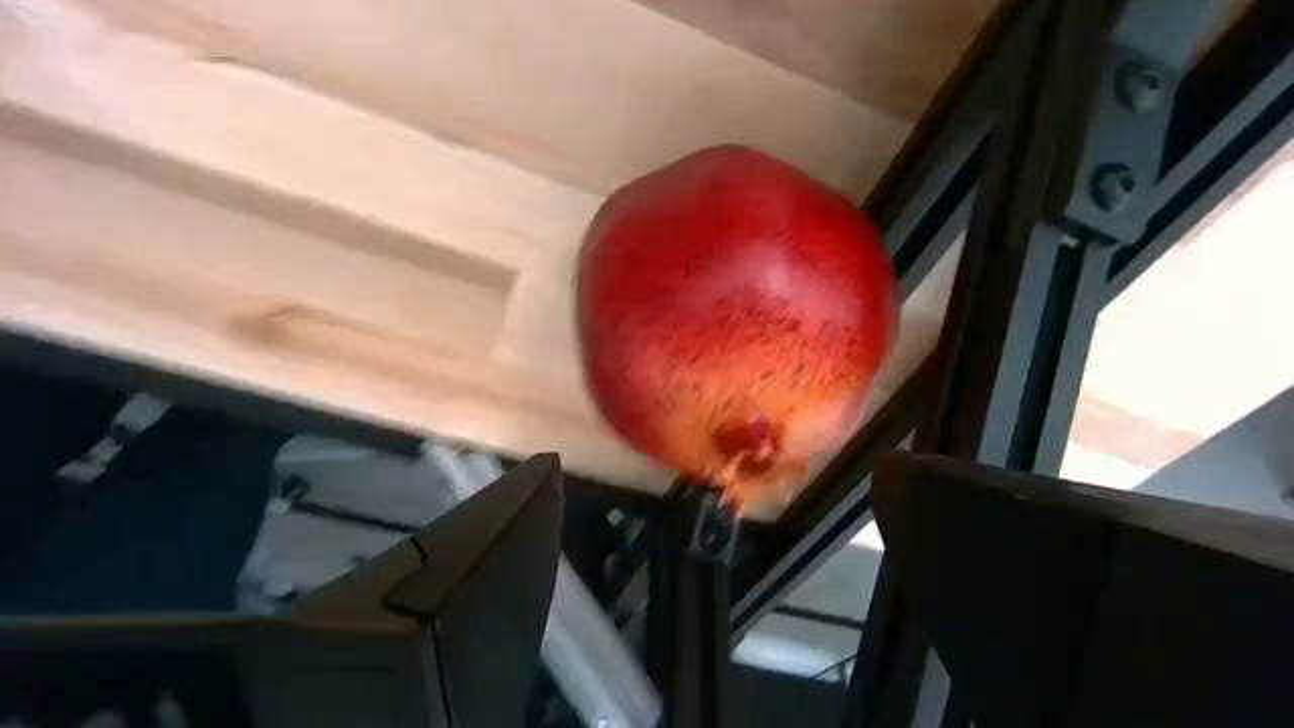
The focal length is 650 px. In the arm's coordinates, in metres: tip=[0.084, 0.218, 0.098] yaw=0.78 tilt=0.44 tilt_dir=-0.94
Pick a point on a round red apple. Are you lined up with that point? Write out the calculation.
Round red apple: at (736, 322)
Spot straight below the gripper: (724, 331)
Error right in the picture ≈ 0.003 m
Error up in the picture ≈ 0.001 m
Picture right, in the arm's axes = (cos(yaw), sin(yaw)) = (cos(0.78), sin(0.78)) = (0.711, 0.703)
Picture up, in the arm's axes = (-sin(yaw), cos(yaw)) = (-0.703, 0.711)
Move = error right * picture right + error up * picture up = 0.003 * (0.711, 0.703) + 0.001 * (-0.703, 0.711) = (0.001, 0.003) m
New position = tip + move = (0.084, 0.218) + (0.001, 0.003) = (0.085, 0.221) m
Length of the move = sqrt(0.001^2 + 0.003^2) = 0.003 m
Lined up (within 0.02 m)? 0.003 < 0.02, so yes
